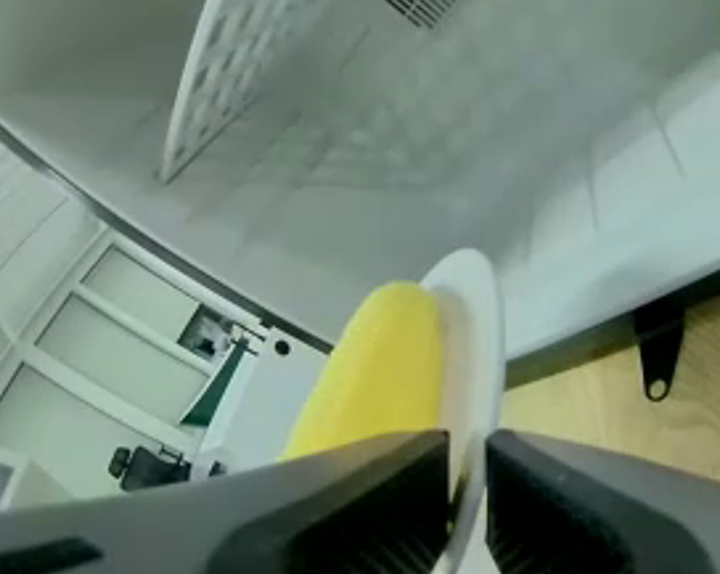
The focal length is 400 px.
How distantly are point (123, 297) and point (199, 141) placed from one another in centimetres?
539.1

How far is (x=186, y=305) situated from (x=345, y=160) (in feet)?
17.64

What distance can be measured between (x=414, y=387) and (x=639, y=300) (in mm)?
130

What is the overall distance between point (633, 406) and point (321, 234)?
264 millimetres

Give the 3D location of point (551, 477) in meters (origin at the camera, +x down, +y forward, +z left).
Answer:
(0.042, 0.075, -0.039)

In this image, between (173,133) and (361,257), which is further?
(361,257)

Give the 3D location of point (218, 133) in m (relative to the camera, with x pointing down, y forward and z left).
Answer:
(-0.123, 0.321, 0.121)

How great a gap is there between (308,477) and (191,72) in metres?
0.22

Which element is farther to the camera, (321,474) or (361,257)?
(361,257)

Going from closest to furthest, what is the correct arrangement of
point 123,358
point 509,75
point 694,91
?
point 694,91 → point 509,75 → point 123,358

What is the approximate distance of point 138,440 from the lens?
4.24m

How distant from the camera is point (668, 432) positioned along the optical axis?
16.7 centimetres

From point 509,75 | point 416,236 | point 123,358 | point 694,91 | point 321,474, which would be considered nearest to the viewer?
point 321,474

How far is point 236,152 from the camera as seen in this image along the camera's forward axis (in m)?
0.33

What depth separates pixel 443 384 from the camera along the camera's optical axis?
138 mm

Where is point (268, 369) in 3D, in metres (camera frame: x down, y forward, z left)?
(0.523, 2.627, 0.591)

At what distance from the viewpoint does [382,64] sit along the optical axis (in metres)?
0.33

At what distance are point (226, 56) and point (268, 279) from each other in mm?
154

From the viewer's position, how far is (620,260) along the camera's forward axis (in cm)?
18.9

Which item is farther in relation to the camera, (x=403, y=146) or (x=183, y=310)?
(x=183, y=310)

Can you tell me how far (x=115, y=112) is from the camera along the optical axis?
0.28 m

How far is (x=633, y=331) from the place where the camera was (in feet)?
0.64

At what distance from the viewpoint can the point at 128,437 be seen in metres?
4.21
